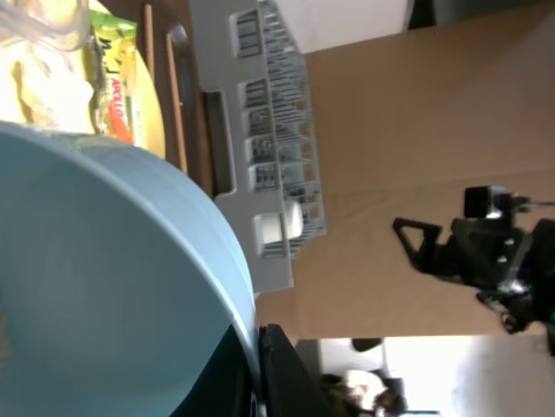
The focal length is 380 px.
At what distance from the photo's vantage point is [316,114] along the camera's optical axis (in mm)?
1069

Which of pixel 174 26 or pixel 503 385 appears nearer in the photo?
pixel 174 26

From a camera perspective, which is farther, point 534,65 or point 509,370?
point 509,370

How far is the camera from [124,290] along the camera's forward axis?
0.125 metres

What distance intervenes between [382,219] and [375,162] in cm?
15.6

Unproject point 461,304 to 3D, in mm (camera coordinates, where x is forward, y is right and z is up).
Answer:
(1021, 483, -251)

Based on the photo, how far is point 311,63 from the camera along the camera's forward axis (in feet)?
3.495

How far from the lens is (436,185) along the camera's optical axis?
1.020 meters

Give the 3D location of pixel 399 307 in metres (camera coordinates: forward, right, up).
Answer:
(1.051, 0.331, -0.270)

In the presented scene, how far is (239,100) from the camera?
527mm

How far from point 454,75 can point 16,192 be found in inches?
43.06

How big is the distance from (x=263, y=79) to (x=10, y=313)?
45.6 cm

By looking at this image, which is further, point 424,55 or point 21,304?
point 424,55

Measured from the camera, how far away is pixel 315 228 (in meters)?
1.011

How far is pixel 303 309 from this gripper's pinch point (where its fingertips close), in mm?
1042

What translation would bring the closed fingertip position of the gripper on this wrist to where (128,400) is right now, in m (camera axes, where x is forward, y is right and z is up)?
(0.031, -0.044, -0.033)

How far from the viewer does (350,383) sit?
3.421 m

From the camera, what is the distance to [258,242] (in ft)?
1.779

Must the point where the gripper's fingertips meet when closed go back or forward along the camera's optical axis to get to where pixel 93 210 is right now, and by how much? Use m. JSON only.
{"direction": "forward", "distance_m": 0.018}

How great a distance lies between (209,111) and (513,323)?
49.4cm

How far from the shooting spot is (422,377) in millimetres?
3384

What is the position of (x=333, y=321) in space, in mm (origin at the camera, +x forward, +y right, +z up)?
(1086, 158, -322)

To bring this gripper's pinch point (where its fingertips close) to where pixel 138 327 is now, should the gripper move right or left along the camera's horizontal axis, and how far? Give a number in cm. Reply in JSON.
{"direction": "left", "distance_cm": 4.1}

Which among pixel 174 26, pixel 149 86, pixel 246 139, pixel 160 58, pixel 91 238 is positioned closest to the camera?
pixel 91 238

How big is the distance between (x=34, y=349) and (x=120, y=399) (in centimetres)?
3.6

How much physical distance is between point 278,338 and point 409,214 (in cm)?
101.9

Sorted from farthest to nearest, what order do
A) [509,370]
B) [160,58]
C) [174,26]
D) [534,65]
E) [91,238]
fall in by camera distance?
[509,370] > [534,65] > [174,26] > [160,58] > [91,238]
